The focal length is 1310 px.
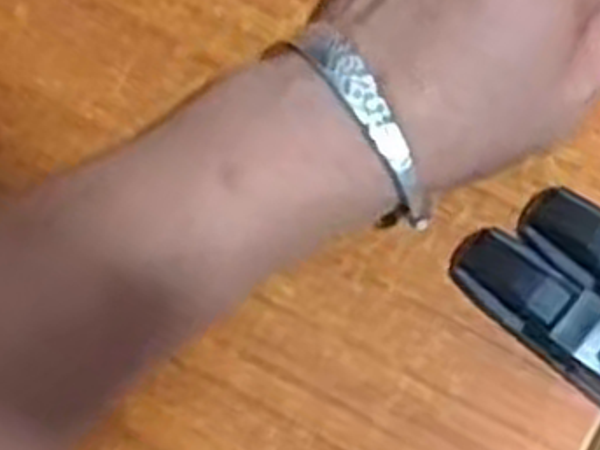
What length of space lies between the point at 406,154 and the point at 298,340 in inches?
2.77

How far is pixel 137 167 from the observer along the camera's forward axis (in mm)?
336

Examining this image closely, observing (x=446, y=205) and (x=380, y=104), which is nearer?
(x=380, y=104)

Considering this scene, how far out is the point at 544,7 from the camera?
1.076 ft

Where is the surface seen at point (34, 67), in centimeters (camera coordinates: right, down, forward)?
(-7.9, -4.7, 40.4)

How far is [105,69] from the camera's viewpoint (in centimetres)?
40.3

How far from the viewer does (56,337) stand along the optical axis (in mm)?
324

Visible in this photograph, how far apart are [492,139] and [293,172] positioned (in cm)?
5.3

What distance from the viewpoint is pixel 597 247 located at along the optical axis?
13.85 inches

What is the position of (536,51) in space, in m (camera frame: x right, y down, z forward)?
(0.061, -0.044, 0.332)

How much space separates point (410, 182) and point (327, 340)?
6.1cm

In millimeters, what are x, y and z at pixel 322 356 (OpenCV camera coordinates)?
(7, 38, 375)

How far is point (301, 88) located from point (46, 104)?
0.097 meters

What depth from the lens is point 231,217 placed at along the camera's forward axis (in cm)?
32.9

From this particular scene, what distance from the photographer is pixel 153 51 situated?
402 millimetres

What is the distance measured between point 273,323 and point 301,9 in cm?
9.5

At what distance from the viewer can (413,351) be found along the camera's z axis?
1.223 ft

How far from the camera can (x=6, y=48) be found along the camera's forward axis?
1.330ft

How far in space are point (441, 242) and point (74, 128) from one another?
0.114 m
